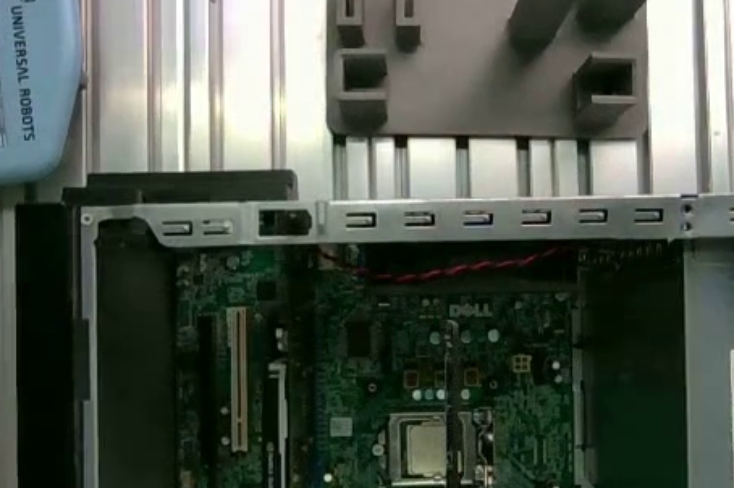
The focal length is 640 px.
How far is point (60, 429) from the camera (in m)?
0.24
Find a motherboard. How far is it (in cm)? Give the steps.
Location: (311, 396)
Opposite edges: (180, 441), (574, 441)
Apparent span = 574 - 180 = 394 px
Actual span ≈ 24.3 cm
Depth = focal length * actual span / apparent span = 640 * 24.3 / 394 = 39.5 cm
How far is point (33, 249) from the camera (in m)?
0.24
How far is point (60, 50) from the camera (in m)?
0.37
